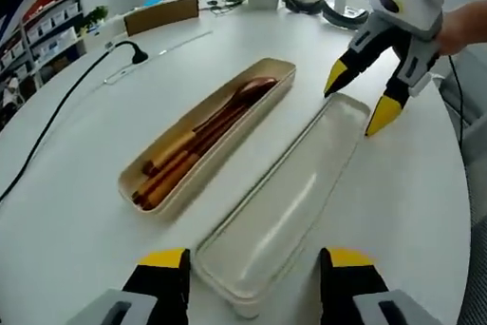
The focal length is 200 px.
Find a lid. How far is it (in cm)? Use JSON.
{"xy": [243, 258], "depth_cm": 11.8}
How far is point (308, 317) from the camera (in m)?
0.092
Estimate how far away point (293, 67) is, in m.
0.234
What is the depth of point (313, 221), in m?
0.135
